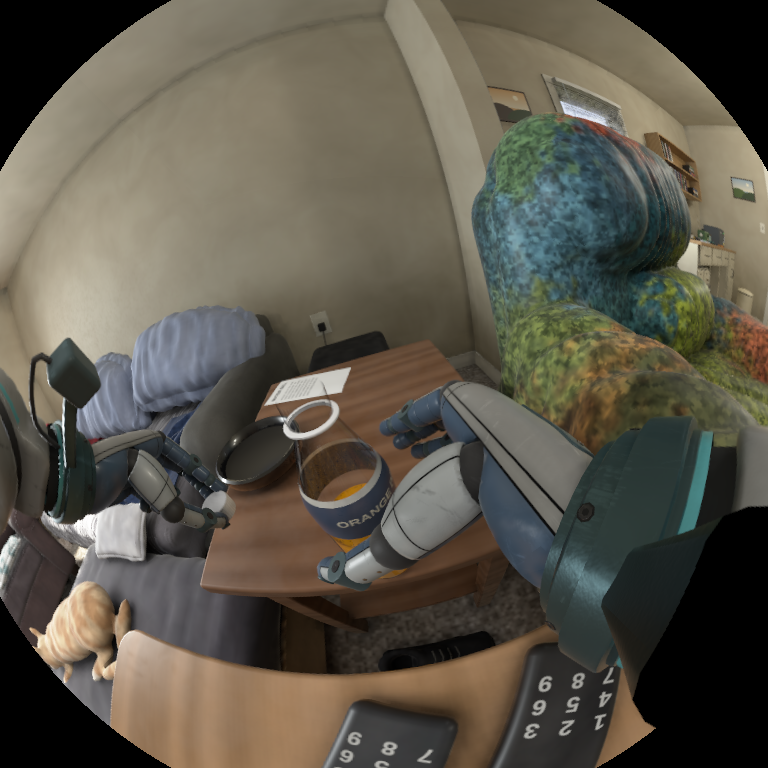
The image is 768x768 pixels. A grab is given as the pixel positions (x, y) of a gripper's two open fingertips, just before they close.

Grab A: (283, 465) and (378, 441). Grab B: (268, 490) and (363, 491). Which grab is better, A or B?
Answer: A

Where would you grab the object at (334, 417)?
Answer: [[289, 473], [368, 433]]

